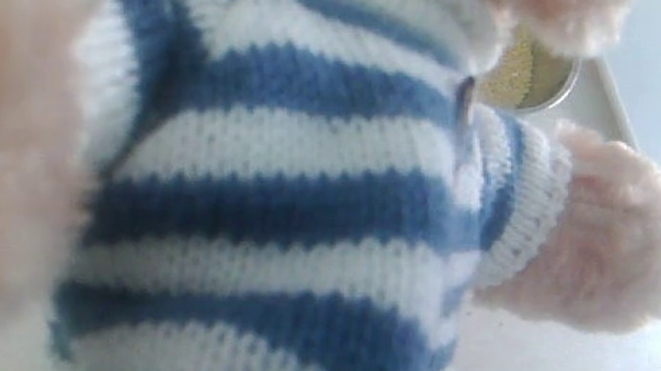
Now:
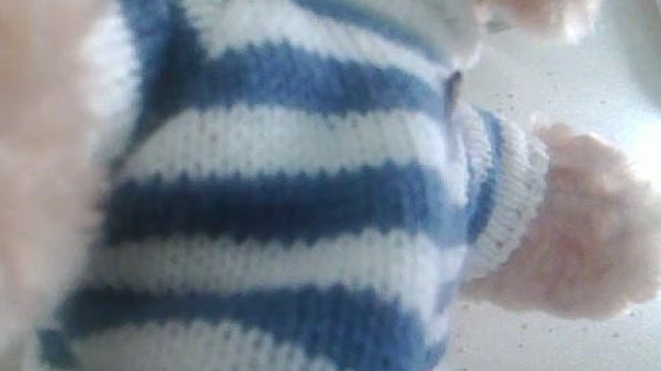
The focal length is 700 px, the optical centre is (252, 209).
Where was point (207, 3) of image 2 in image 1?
moved
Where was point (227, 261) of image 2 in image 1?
moved
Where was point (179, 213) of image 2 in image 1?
moved
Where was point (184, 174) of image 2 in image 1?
moved
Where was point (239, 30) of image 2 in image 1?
moved
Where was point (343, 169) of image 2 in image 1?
moved
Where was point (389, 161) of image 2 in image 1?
moved
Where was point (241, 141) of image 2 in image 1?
moved
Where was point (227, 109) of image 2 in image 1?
moved
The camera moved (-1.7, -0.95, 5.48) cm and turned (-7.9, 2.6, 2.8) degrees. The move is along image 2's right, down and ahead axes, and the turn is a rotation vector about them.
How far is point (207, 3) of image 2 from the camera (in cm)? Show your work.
Same point in image 1: it moved, so can't triangulate
Depth ≈ 8.9 cm
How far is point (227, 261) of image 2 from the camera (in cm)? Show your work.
Same point in image 1: it moved, so can't triangulate
Depth ≈ 8.5 cm
